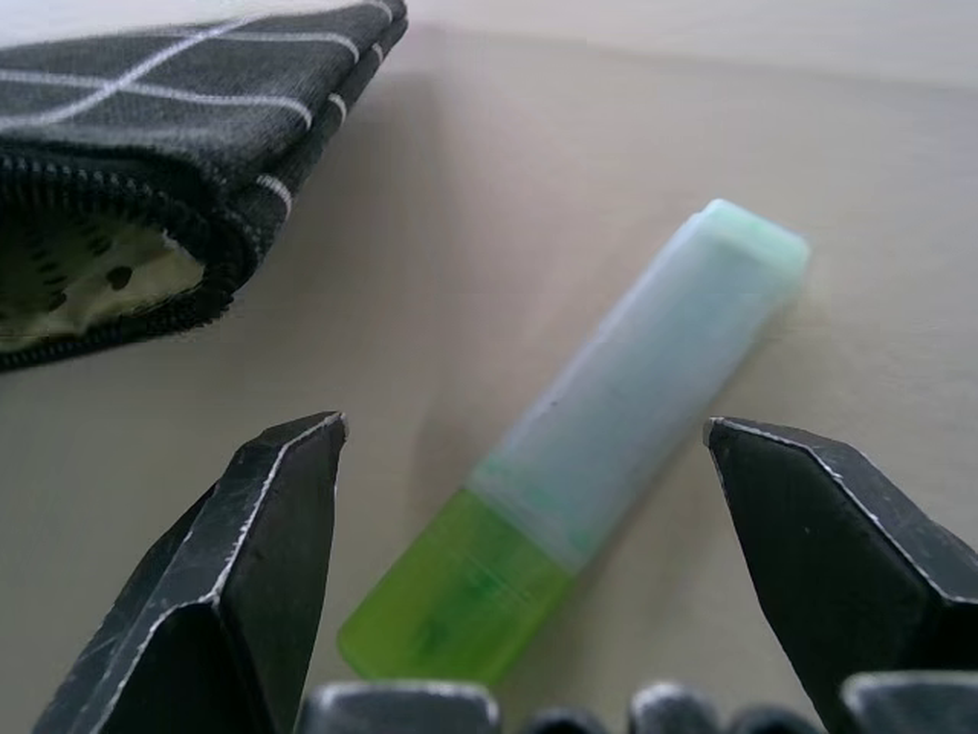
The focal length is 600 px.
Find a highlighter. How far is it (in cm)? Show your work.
Position in the image: (589, 520)
Opposite edges: (399, 676), (780, 228)
Apparent size = √((780 - 399)² + (676 - 228)²) = 588 px
Actual size ≈ 11.0 cm
Distance = focal length × actual size / apparent size = 600 × 11.0 / 588 = 11.2 cm
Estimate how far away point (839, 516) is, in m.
0.07
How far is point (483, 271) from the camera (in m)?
0.14
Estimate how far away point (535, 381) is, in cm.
12.8
